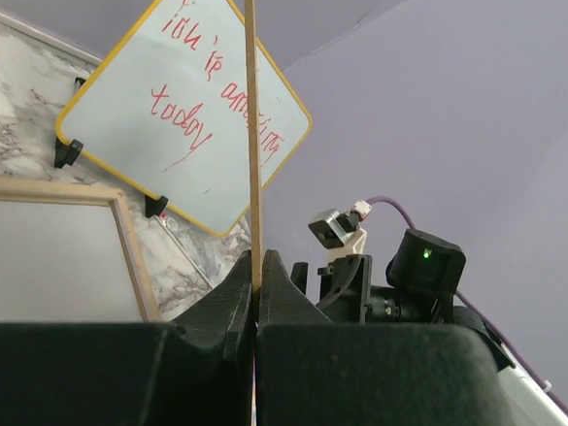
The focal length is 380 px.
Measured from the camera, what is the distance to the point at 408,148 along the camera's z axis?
78.3cm

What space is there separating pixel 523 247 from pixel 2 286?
78.8 centimetres

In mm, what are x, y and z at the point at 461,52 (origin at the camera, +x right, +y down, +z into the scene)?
(350, -316, 746)

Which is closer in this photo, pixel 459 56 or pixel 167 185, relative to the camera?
pixel 167 185

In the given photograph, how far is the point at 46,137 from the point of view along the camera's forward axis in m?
0.46

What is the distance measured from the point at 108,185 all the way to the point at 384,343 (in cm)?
55.4

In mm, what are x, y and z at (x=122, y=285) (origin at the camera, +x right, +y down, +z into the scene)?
(-201, 91, 471)

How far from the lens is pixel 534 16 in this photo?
0.70 meters

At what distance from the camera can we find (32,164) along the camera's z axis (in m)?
0.43

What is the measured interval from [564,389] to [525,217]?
30.9 cm

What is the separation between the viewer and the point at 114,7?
539 millimetres

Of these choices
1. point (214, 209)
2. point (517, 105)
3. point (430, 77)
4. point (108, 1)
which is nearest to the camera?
point (108, 1)

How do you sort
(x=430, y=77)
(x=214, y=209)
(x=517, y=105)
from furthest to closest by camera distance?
(x=430, y=77) → (x=517, y=105) → (x=214, y=209)

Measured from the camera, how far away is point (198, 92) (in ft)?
1.75

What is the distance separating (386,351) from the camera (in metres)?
0.03

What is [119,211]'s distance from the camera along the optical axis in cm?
49.9

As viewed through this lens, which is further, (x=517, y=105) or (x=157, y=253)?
(x=517, y=105)

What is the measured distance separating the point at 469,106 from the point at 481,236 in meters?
0.25

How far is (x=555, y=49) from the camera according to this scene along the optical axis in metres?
0.69

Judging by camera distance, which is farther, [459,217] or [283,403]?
[459,217]

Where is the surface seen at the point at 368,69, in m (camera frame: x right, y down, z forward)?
(0.181, -0.308, 0.813)

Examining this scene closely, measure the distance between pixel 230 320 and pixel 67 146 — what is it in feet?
1.50

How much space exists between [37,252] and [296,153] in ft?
1.92
